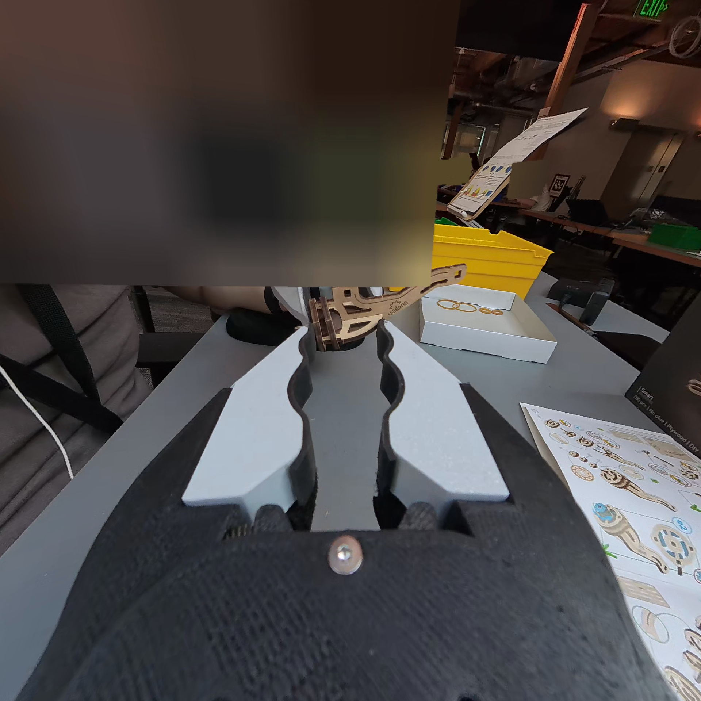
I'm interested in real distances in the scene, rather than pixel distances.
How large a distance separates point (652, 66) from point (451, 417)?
7.443 meters

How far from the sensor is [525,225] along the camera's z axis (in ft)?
11.526

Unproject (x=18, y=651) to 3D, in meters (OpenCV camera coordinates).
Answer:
(-0.149, 0.135, 0.132)

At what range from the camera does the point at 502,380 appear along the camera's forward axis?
348mm

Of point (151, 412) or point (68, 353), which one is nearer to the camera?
point (68, 353)

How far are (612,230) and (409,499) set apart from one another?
257.6 cm

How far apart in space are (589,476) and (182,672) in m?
0.278

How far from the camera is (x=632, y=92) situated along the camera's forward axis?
14.889 ft

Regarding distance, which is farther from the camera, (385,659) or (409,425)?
(409,425)

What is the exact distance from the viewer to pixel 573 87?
4976 mm

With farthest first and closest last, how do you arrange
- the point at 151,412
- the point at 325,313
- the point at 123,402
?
the point at 123,402 → the point at 151,412 → the point at 325,313

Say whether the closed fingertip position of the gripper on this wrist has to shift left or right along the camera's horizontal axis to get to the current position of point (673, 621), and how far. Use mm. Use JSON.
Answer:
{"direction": "right", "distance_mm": 175}

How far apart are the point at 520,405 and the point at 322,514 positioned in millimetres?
235

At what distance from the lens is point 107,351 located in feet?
0.869

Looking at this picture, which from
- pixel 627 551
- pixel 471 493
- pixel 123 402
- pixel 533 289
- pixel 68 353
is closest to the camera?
pixel 471 493

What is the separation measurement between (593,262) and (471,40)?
3276 mm

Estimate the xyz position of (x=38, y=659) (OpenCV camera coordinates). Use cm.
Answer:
(-13.9, 13.8, 13.1)

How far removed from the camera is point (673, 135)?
454.6 cm

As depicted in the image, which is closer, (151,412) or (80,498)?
(80,498)

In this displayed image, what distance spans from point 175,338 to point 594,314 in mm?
745

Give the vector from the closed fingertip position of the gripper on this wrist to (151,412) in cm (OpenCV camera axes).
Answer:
(-17.2, 6.7, 10.4)

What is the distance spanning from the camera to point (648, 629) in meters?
0.153

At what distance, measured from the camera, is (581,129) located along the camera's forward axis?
16.057ft

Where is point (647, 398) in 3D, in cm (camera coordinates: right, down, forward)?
(32.0, 5.2, 31.6)

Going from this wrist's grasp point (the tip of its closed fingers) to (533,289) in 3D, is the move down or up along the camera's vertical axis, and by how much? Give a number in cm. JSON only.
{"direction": "up", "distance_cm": 12.5}

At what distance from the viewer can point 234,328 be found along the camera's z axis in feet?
1.216

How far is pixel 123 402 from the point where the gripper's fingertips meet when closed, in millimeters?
265
